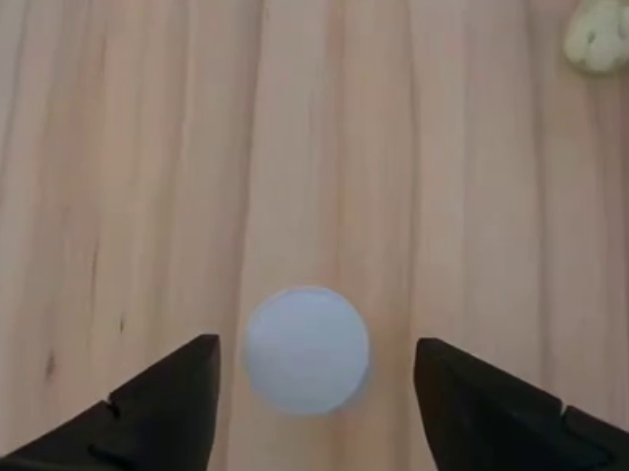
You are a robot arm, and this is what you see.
**The small bottle sits on which side of the fingers, left or right? Tell me briefly.**
For the small bottle, it's right.

**What forward distance along the tool axis separates the fingertips from the small bottle? Roughly is fine. Tell me briefly.**
7 centimeters or so.

**Which way and how far, on each of its three axes, should the hand travel to reach the white cap? Roughly is fine. Answer in a sentence.**
1 centimeter to the left, 1 centimeter up and 1 centimeter back to get there.

